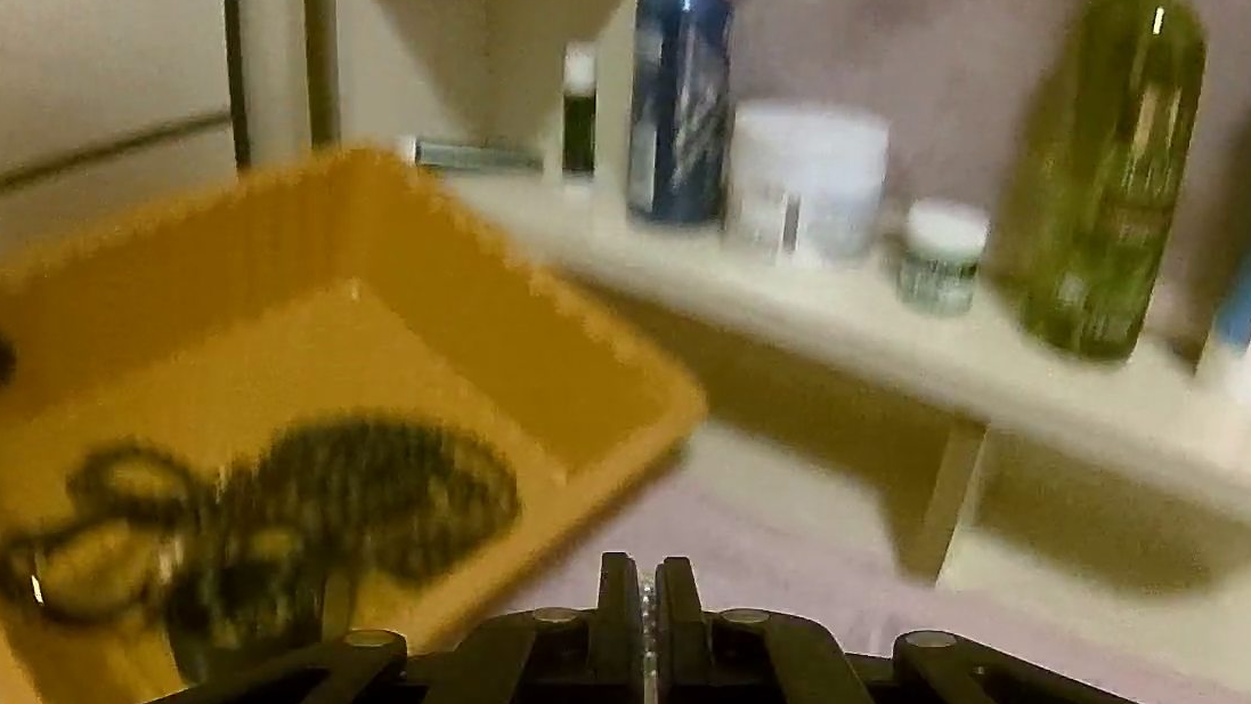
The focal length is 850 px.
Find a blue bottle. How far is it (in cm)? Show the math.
Position in the image: (679, 100)
Edges: (636, 50), (728, 55)
Span in pixels = √((728 − 636)² + (55 − 50)²) = 92 px
Actual span ≈ 3.9 cm
Depth = focal length × actual span / span in pixels = 850 × 3.9 / 92 = 36.0 cm
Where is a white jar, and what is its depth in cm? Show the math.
Position in the image: (805, 168)
Edges: (729, 174), (882, 193)
Span in pixels = √((882 − 729)² + (193 − 174)²) = 154 px
Actual span ≈ 6.1 cm
Depth = focal length × actual span / span in pixels = 850 × 6.1 / 154 = 33.7 cm
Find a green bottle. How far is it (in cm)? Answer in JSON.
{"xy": [1142, 49], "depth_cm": 23.0}
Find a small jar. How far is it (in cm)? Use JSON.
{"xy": [944, 240], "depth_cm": 30.3}
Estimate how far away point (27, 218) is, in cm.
46.6
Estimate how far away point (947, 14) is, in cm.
30.1
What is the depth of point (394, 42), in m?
0.42
